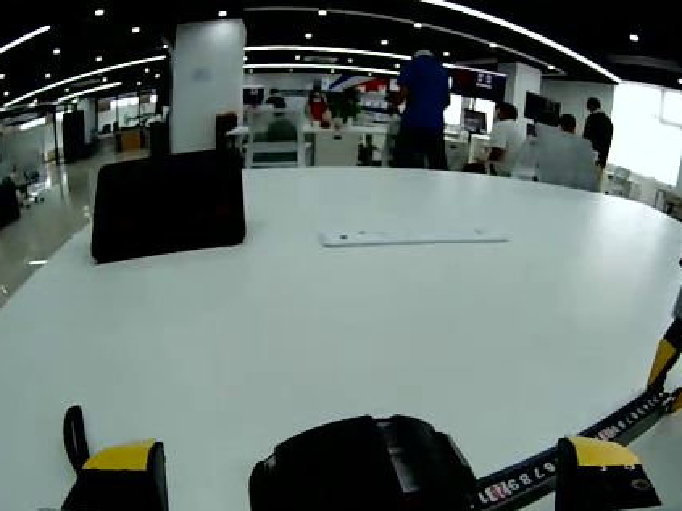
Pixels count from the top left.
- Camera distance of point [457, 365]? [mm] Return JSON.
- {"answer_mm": 249}
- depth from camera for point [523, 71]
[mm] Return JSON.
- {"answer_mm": 5129}
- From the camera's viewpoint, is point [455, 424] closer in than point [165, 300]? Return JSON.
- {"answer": true}
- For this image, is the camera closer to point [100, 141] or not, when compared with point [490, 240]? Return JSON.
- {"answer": false}
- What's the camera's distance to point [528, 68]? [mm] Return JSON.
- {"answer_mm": 5126}
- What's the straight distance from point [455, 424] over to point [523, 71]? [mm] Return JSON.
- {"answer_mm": 6918}
